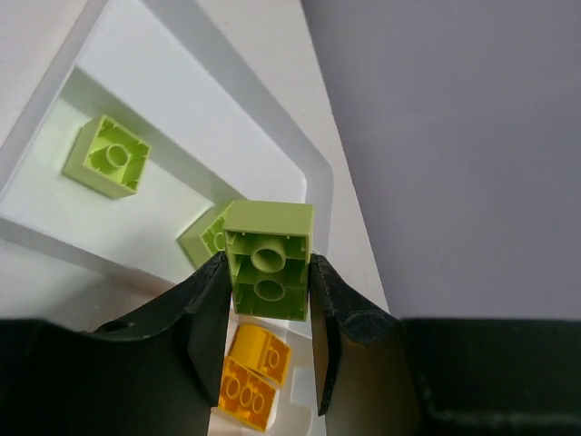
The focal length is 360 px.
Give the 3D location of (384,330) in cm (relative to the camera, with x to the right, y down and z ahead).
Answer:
(2.1, 2.2, 7.2)

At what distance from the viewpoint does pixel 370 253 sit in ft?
1.869

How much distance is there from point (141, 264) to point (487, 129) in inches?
18.80

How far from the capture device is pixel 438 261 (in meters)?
0.590

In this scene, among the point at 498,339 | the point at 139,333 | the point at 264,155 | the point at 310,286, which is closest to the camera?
the point at 498,339

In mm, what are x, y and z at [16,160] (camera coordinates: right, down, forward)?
(-111, -25, 147)

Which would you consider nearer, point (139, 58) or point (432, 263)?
point (139, 58)

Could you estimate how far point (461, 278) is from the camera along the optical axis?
1.921 feet

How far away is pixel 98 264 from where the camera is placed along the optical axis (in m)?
0.189

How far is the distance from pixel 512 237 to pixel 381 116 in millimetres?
265

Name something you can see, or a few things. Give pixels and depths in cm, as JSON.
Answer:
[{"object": "white tray", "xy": [237, 95], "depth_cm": 31.2}, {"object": "yellow-orange lego", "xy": [249, 378], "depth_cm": 25.6}, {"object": "lime green lego", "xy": [268, 238], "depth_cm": 12.9}]

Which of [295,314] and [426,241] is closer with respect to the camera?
[295,314]

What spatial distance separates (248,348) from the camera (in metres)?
0.268

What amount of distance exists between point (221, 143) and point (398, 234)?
403mm

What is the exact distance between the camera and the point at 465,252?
1.852 feet

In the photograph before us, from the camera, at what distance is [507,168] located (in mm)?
491

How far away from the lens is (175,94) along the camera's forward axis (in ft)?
0.845

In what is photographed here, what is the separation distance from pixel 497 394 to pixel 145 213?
8.76 inches
